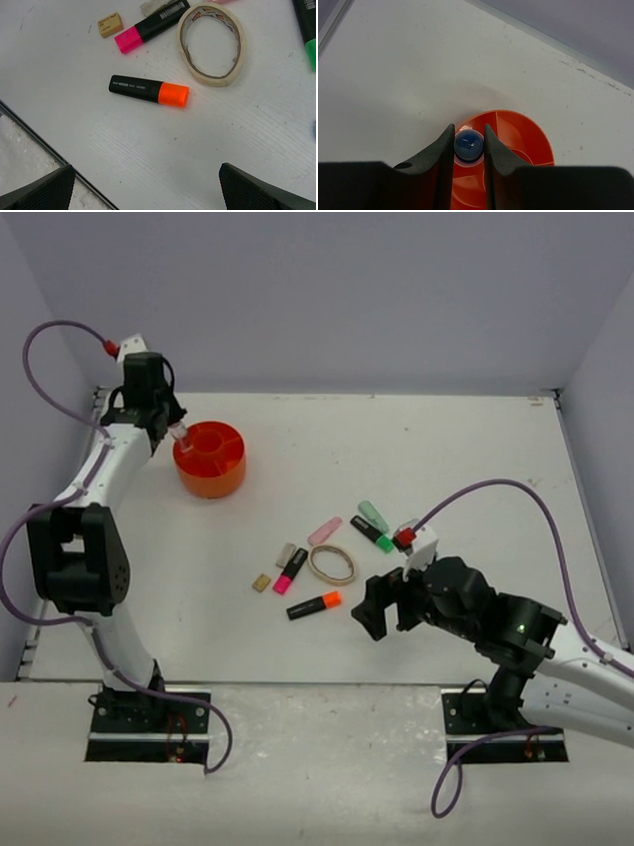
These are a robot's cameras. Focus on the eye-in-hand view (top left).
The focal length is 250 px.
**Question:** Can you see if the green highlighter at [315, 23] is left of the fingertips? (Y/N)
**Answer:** N

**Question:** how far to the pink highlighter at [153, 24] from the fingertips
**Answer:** 23.1 centimeters

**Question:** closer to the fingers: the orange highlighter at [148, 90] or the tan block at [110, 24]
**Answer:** the orange highlighter

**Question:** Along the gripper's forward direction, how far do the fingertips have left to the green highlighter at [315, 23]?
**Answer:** 17.3 centimeters

